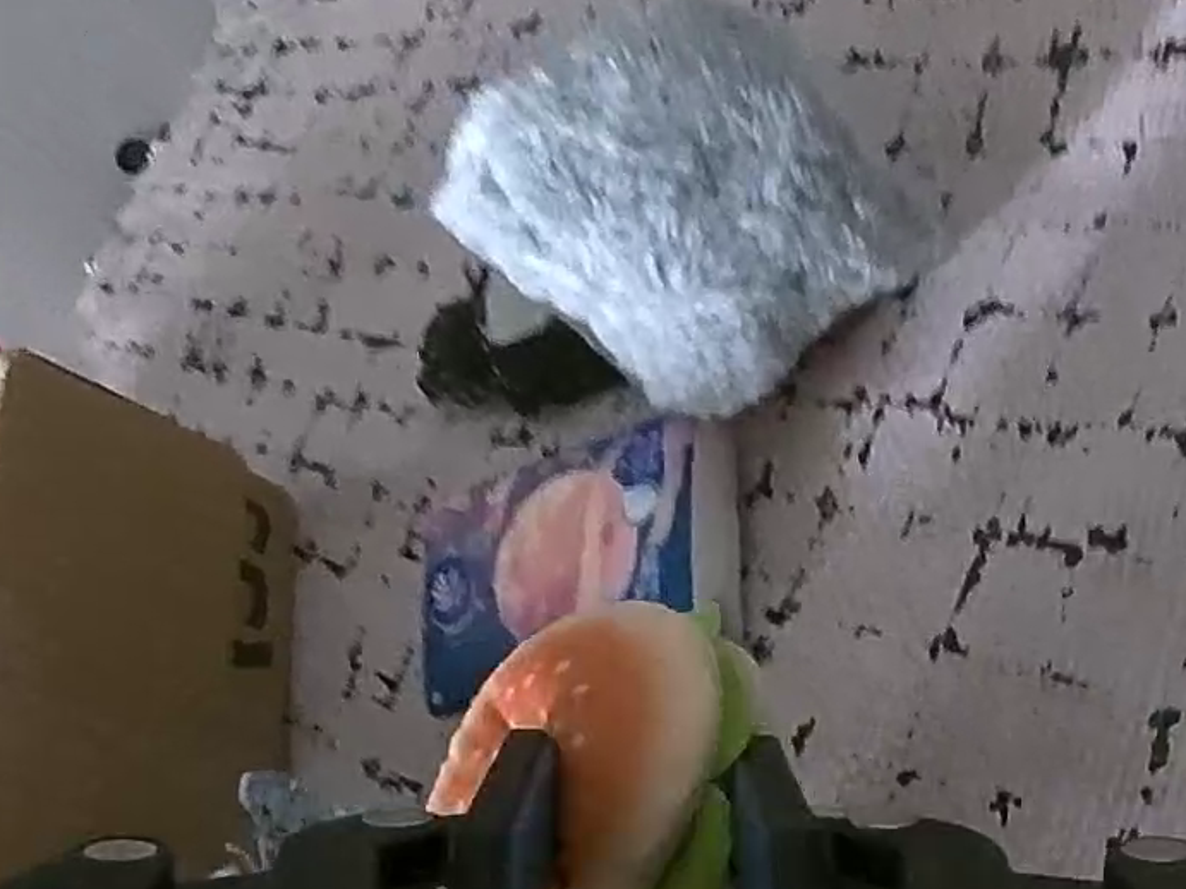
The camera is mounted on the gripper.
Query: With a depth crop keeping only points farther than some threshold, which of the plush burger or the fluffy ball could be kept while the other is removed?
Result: the fluffy ball
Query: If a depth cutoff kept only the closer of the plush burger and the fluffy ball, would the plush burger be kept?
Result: yes
